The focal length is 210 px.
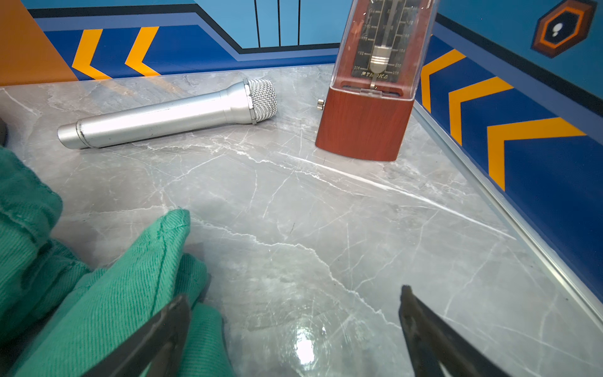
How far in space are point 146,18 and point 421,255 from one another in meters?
0.476

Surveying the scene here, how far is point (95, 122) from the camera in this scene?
226mm

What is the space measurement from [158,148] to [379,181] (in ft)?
0.825

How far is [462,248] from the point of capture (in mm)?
180

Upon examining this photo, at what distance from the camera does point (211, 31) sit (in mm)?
358

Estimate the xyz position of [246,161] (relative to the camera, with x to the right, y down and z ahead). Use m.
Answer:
(-0.055, -0.024, 0.237)

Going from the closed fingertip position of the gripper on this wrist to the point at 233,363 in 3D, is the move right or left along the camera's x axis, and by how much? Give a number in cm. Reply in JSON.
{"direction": "left", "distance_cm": 3.9}

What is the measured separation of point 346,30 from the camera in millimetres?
186

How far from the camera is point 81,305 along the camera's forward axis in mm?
110

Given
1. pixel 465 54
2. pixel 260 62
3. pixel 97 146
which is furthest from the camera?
pixel 260 62

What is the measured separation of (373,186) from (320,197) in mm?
57

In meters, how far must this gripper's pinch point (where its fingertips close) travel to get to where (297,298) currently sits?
0.066

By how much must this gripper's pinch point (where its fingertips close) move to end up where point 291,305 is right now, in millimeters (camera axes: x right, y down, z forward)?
(-3, 31, 57)

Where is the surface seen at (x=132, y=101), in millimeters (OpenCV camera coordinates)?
(-234, -110, 304)

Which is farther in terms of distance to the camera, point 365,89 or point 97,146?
point 97,146

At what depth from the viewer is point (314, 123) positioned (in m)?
0.279

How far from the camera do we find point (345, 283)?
0.530 ft

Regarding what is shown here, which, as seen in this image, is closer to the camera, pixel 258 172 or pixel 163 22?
pixel 258 172

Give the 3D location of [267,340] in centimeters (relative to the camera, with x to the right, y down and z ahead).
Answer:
(-1.8, 9.7, 14.0)

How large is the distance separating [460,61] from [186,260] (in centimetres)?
42.2

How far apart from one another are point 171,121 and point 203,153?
4.9 centimetres

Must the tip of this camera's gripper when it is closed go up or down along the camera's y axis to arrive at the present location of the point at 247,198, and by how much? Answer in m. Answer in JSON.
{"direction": "up", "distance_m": 0.037}

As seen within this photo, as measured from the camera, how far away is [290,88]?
33.1 centimetres

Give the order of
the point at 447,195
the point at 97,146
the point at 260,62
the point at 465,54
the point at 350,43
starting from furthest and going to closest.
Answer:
the point at 260,62
the point at 465,54
the point at 97,146
the point at 447,195
the point at 350,43

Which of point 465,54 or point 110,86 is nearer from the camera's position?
point 465,54

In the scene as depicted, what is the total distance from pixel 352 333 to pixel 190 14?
1.466 feet

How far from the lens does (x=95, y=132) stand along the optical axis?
0.226 m
